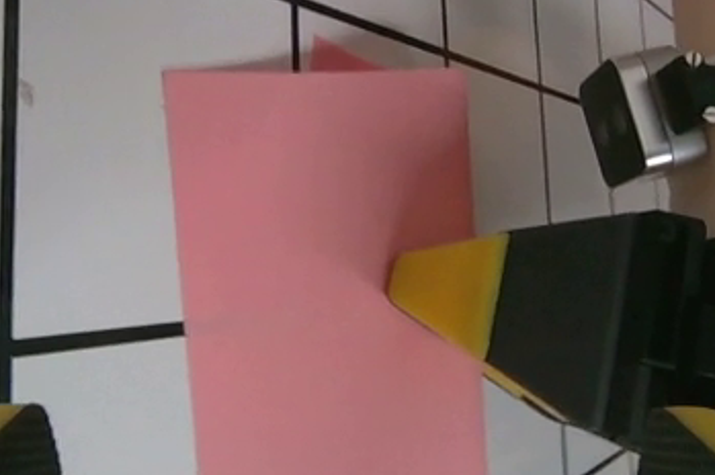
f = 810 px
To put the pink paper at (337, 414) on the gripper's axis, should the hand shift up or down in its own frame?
down
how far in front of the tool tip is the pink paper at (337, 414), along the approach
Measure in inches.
4.2 inches
